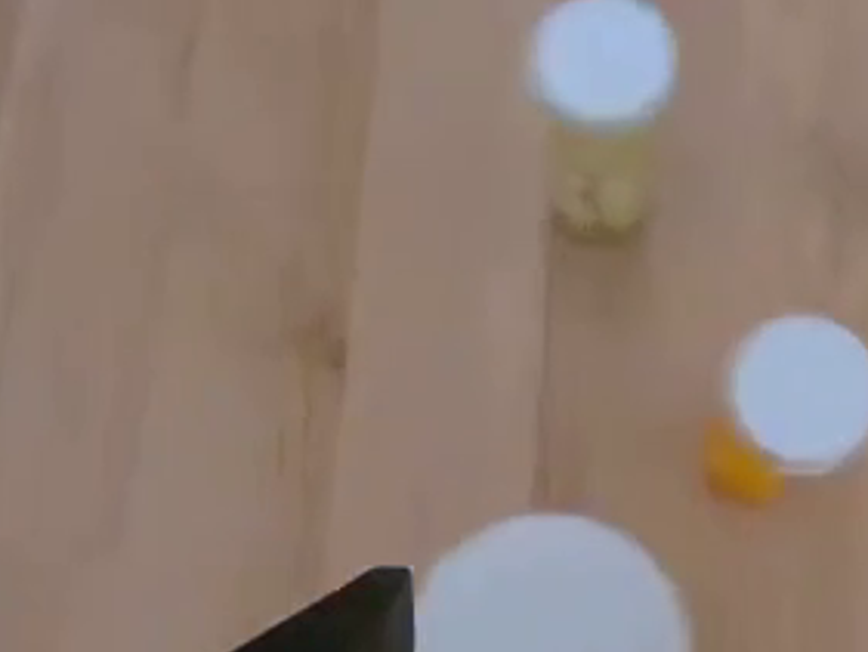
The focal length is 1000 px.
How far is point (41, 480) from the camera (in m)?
0.223
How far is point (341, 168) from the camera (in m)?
0.239
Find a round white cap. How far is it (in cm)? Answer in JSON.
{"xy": [810, 384], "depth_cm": 16.6}
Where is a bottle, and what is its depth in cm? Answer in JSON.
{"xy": [603, 41], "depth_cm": 18.1}
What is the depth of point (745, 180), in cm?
23.8
